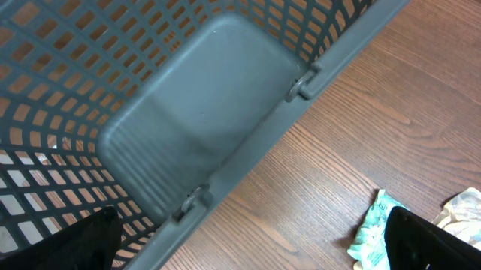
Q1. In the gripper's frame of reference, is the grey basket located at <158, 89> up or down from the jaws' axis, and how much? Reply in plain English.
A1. The gripper's vertical error to the grey basket located at <158, 89>, expressed in its own frame, is 1.9 in down.

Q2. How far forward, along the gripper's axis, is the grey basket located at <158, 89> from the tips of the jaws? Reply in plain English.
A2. Only counting the approach direction, the grey basket located at <158, 89> is forward of the fingertip plane by 14.6 in.

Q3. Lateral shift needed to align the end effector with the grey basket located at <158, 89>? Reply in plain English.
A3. To be in line with the grey basket located at <158, 89>, the fingertips should slide 6.1 in to the left.

